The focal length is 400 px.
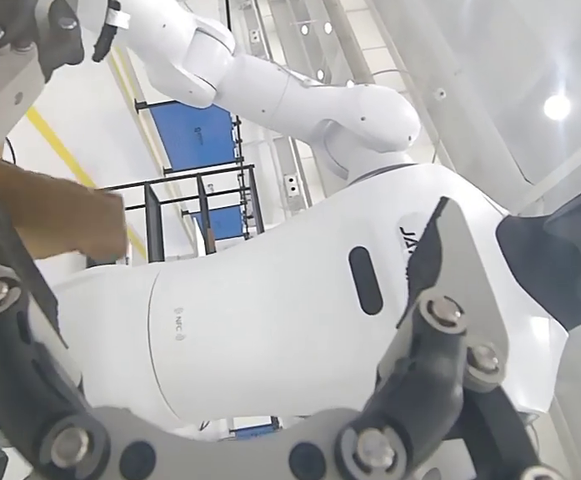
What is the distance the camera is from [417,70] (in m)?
5.268

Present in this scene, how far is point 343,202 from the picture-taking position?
0.487m

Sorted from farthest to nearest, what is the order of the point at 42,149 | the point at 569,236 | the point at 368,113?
the point at 42,149 → the point at 368,113 → the point at 569,236

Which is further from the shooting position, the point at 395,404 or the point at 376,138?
the point at 376,138

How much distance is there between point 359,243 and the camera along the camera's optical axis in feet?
1.462

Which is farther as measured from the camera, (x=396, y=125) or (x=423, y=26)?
(x=423, y=26)

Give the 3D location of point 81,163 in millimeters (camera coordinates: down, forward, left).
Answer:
(-457, 2262, 1281)

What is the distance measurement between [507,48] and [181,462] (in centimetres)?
508.5

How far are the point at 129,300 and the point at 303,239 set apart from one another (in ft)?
0.782

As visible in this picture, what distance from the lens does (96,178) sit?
2.489 m

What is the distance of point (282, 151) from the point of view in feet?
18.037

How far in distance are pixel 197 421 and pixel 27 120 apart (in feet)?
5.858

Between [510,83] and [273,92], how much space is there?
4.621 meters

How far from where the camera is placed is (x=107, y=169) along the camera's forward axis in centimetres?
274.0

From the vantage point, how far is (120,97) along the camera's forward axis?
131.18 inches

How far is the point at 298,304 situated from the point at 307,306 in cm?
1.0

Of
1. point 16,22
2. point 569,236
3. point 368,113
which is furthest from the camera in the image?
point 368,113

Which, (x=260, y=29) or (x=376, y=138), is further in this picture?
(x=260, y=29)

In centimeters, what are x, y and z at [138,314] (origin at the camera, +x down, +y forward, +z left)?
(9.5, 49.8, 19.0)

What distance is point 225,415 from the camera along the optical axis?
1.647 feet

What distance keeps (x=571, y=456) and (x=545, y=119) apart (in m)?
3.596

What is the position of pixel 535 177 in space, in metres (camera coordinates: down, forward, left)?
(-0.663, 4.465, -2.561)

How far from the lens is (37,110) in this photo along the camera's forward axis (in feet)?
5.801
